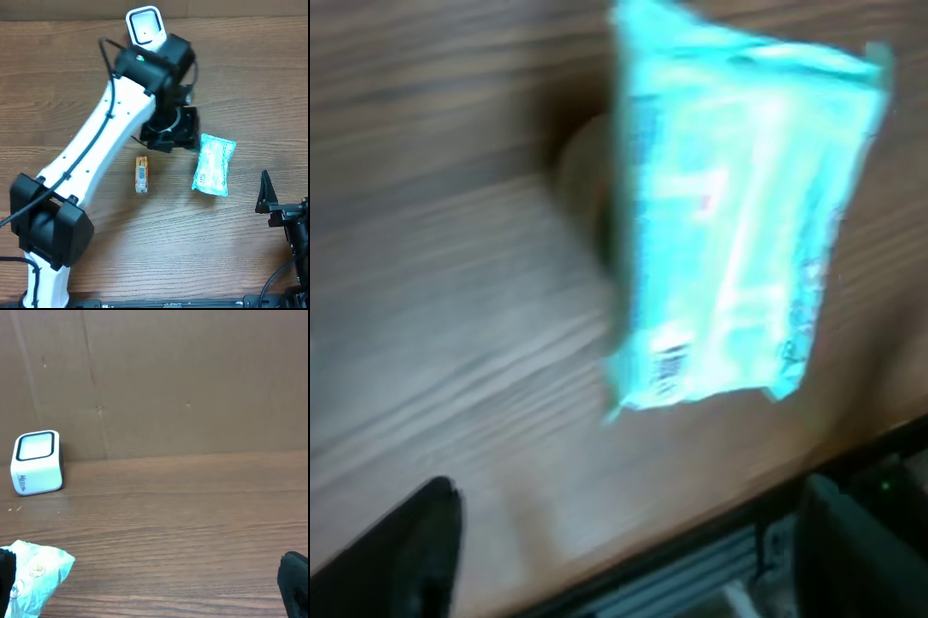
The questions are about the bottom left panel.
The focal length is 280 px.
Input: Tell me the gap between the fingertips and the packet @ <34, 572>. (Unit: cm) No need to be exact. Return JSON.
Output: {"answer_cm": 14}
